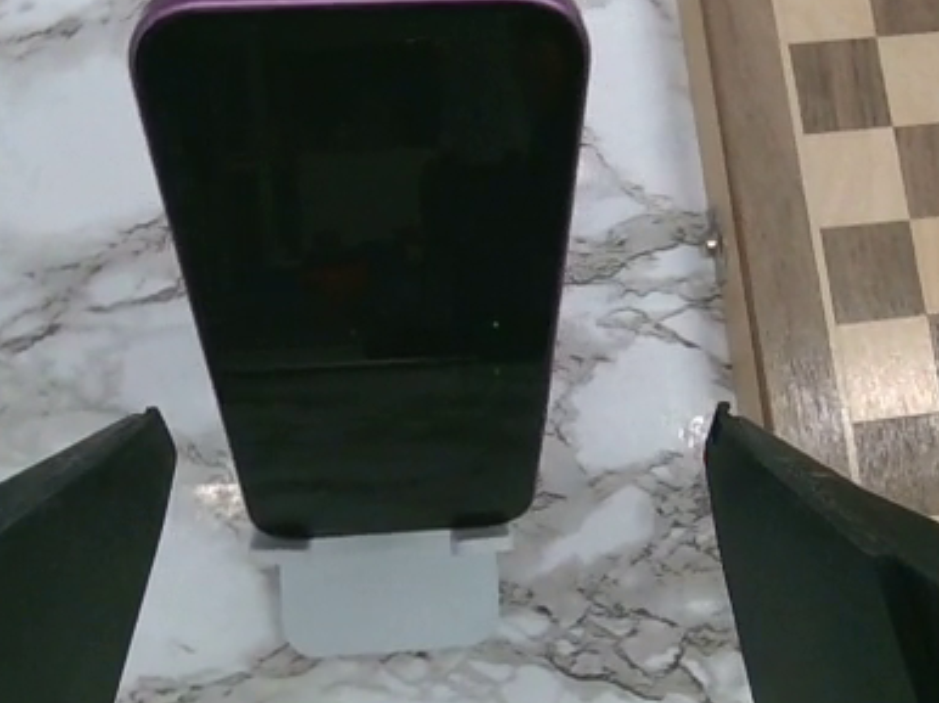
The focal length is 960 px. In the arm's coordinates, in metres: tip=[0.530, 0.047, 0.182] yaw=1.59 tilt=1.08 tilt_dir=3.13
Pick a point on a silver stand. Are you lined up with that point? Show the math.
Silver stand: pixel (363, 592)
Going straight down, the gripper lands at: (426, 467)
Offset right in the image ≈ -0.018 m
Offset up in the image ≈ -0.033 m
Image right, in the arm's axes = (cos(yaw), sin(yaw)) = (cos(1.59), sin(1.59)) = (-0.019, 1.000)
Image up, in the arm's axes = (-sin(yaw), cos(yaw)) = (-1.000, -0.019)
Move = offset right × image right + offset up × image up = -0.018 × (-0.019, 1.000) + (-0.033) × (-1.000, -0.019) = (0.033, -0.017) m
Goal = tip + move = (0.530, 0.047) + (0.033, -0.017) = (0.563, 0.030) m
Distance to move = √(0.033² + (-0.017)²) = 0.037 m
Lined up (within 0.02 m)? 0.037 ≥ 0.02, so no
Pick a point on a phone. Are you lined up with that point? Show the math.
Phone: pixel (363, 139)
Going straight down, the gripper lands at: (426, 467)
Offset right in the image ≈ -0.012 m
Offset up in the image ≈ 0.050 m
Image right, in the arm's axes = (cos(yaw), sin(yaw)) = (cos(1.59), sin(1.59)) = (-0.019, 1.000)
Image up, in the arm's axes = (-sin(yaw), cos(yaw)) = (-1.000, -0.019)
Move = offset right × image right + offset up × image up = -0.012 × (-0.019, 1.000) + 0.050 × (-1.000, -0.019) = (-0.050, -0.013) m
Goal = tip + move = (0.530, 0.047) + (-0.050, -0.013) = (0.480, 0.034) m
Distance to move = √((-0.050)² + (-0.013)²) = 0.052 m
Lined up (within 0.02 m)? 0.052 ≥ 0.02, so no
